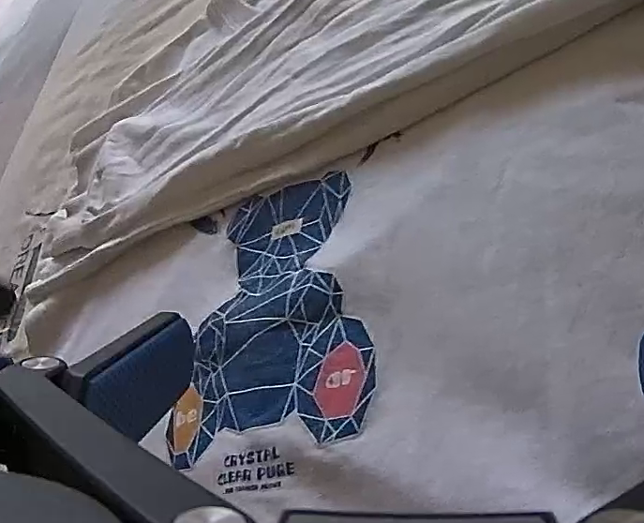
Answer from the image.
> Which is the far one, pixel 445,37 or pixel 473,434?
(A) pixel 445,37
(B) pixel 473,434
A
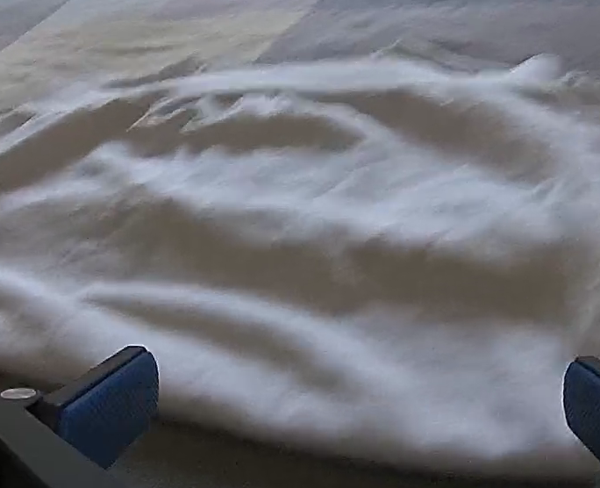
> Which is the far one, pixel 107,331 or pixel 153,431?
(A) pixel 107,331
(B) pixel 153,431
A
